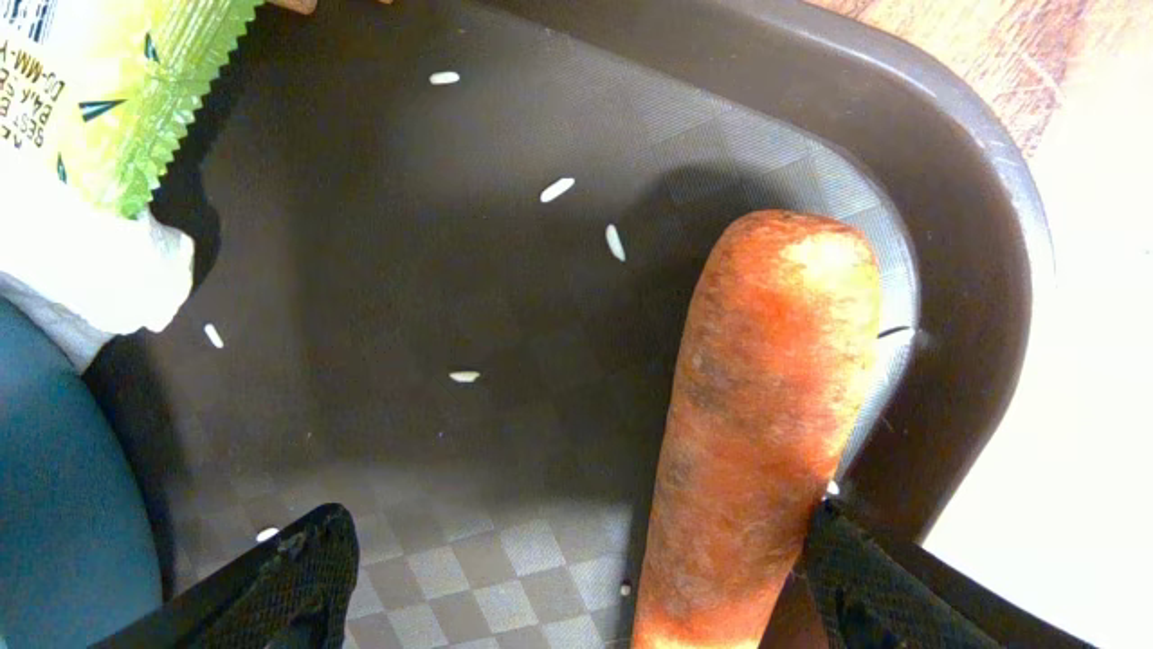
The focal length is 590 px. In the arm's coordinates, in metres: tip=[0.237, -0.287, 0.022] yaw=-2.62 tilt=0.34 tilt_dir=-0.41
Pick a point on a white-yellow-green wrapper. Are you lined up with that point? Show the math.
White-yellow-green wrapper: at (110, 62)
Going straight down, the gripper lands at: (603, 464)
Offset right in the picture ≈ -0.078 m
Offset up in the picture ≈ 0.076 m
Picture right, in the arm's axes = (cos(yaw), sin(yaw)) = (cos(-2.62), sin(-2.62)) = (-0.867, -0.498)
Picture up, in the arm's axes = (-sin(yaw), cos(yaw)) = (0.498, -0.867)
Move = offset right · picture right + offset up · picture up = -0.078 · (-0.867, -0.498) + 0.076 · (0.498, -0.867) = (0.105, -0.027) m
New position = tip + move = (0.237, -0.287) + (0.105, -0.027) = (0.342, -0.314) m
Distance to move = √(0.105² + (-0.027)²) = 0.108 m
Lined up (within 0.02 m)? 0.108 ≥ 0.02, so no
